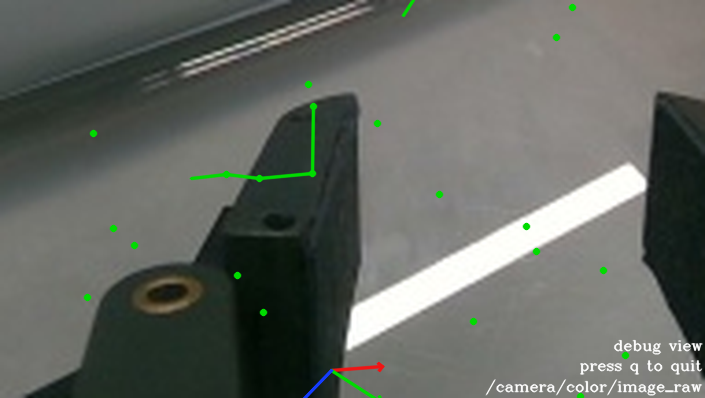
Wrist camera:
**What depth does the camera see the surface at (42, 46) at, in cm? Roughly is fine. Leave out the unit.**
15

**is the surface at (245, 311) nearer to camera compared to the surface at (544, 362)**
yep

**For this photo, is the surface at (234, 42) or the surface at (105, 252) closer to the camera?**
surface at (105, 252)

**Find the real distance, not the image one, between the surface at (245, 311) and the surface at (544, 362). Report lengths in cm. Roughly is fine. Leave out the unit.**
9

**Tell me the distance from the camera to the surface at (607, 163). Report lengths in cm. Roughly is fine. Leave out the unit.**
17

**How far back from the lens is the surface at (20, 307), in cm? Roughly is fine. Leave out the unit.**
14

